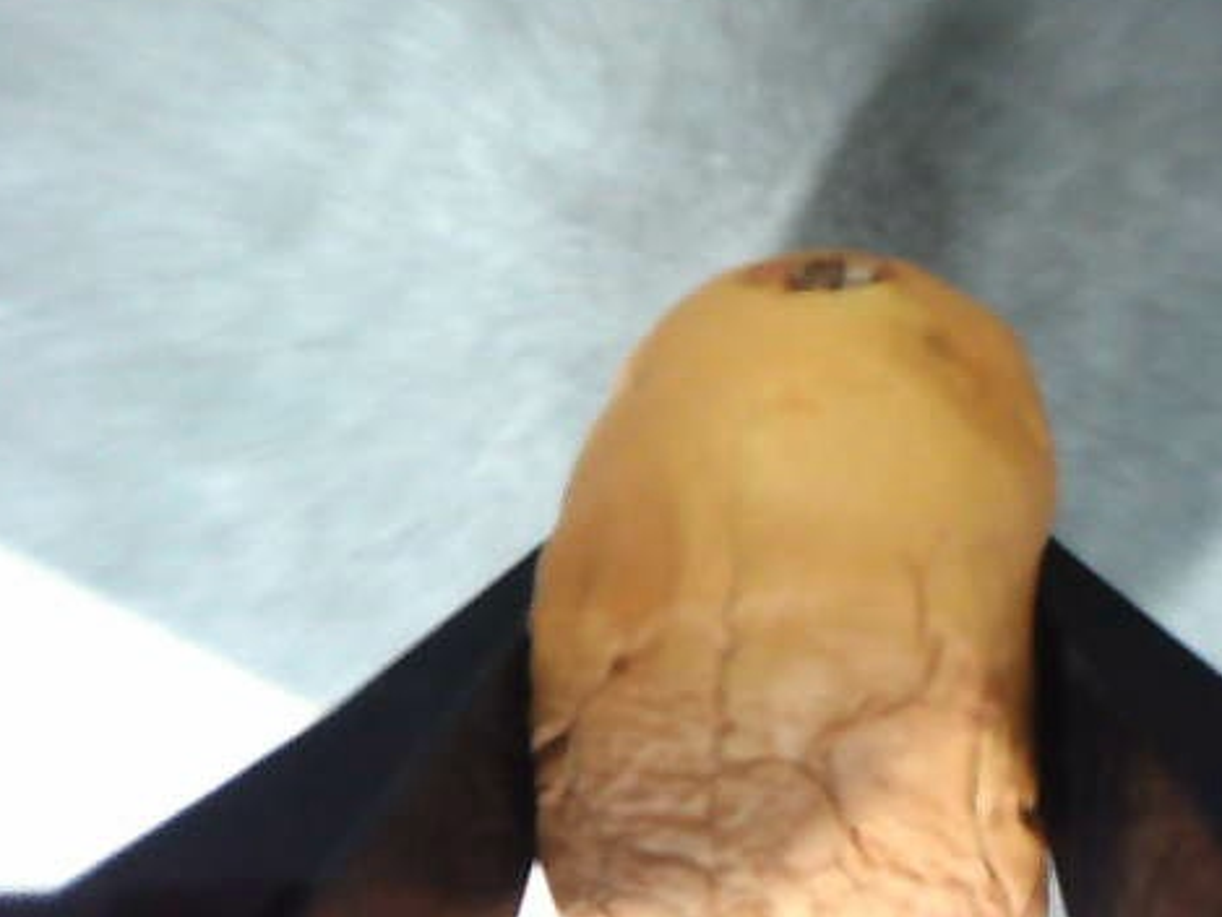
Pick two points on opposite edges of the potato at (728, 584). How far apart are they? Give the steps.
Physical span ≈ 4.1 cm
Opposite edges: (535, 584), (1035, 584)
Span in the image = 1035 - 535 = 500 px
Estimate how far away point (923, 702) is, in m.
0.09
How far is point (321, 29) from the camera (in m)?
0.15
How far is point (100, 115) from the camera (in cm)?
15.8
